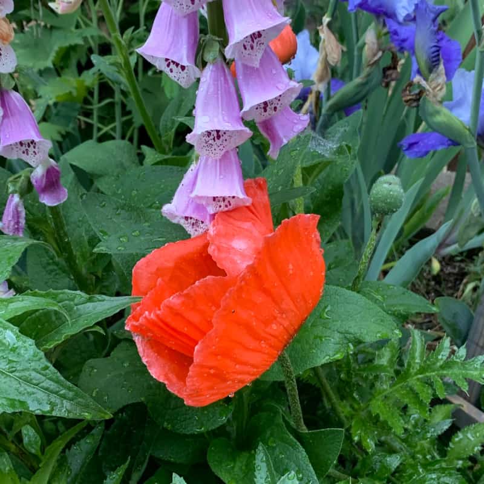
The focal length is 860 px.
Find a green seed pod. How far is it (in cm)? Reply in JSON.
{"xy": [445, 123], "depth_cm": 55.9}
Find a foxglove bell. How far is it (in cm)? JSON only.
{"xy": [216, 114], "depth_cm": 43.8}
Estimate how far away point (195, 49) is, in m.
0.441
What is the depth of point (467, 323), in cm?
65.4
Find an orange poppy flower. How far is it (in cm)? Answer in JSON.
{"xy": [225, 298], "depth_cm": 37.5}
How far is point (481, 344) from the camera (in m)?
0.623
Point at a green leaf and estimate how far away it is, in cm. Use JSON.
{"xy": [336, 330], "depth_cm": 44.1}
